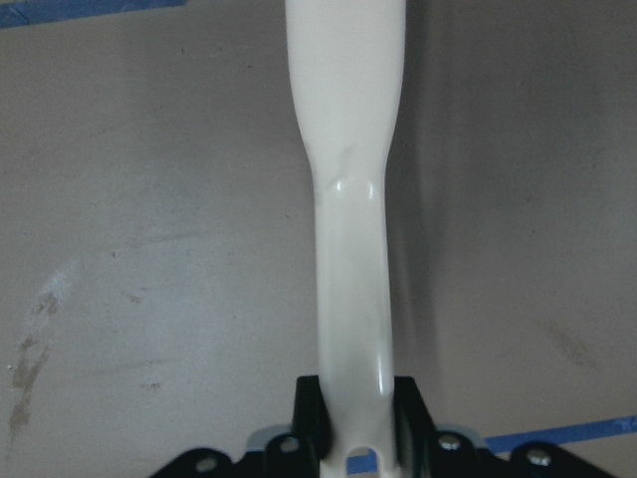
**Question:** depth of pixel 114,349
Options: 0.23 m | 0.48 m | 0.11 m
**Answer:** 0.23 m

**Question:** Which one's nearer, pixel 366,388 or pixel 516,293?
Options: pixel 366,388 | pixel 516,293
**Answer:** pixel 366,388

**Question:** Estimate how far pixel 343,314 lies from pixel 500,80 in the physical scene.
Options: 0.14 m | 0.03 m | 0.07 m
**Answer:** 0.14 m

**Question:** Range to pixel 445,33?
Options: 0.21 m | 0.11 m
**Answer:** 0.21 m

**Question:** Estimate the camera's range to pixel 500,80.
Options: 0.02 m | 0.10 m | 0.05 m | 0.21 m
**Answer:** 0.21 m

